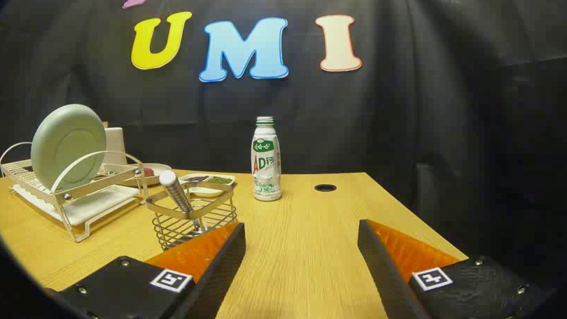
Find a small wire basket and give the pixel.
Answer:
(197,221)

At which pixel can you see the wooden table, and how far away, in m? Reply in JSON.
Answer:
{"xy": [299, 287], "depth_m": 0.198}

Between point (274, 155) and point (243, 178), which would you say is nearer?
point (274, 155)

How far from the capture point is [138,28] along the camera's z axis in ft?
2.57

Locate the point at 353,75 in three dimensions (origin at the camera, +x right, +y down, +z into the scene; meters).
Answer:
(0.265, -0.369, 0.795)

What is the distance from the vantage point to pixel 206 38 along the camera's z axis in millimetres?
795

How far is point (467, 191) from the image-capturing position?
0.54m

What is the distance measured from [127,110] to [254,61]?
632mm

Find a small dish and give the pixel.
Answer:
(209, 178)

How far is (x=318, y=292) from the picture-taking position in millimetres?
186

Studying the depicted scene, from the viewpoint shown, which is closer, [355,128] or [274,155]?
[274,155]

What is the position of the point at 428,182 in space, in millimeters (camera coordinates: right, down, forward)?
(519, 113, 709)

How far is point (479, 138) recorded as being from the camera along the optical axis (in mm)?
496

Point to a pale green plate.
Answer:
(68, 145)

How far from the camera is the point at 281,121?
2.748 ft

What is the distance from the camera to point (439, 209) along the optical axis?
0.65 meters

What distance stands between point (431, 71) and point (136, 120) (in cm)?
122.3

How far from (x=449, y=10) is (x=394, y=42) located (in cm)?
30.4

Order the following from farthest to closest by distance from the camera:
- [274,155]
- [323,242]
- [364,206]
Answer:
[274,155]
[364,206]
[323,242]

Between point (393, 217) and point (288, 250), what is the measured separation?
0.19 m

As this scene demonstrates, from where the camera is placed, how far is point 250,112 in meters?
0.84

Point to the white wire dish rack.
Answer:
(82, 197)
